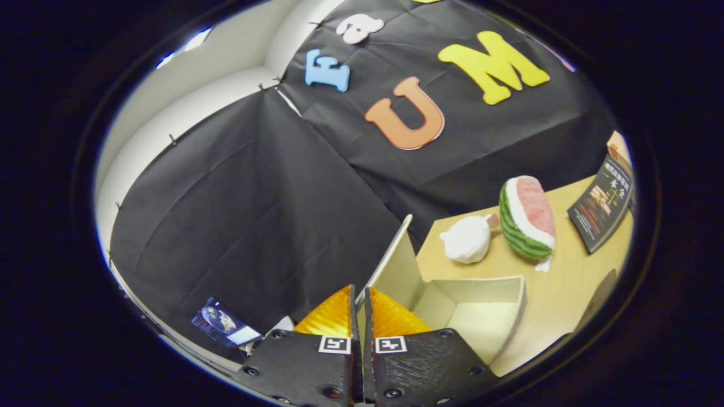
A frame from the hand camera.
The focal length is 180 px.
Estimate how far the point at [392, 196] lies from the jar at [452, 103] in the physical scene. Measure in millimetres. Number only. Jar not visible.
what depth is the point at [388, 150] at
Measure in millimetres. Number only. 823
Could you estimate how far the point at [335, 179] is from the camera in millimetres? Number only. 942
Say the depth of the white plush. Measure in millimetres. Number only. 451
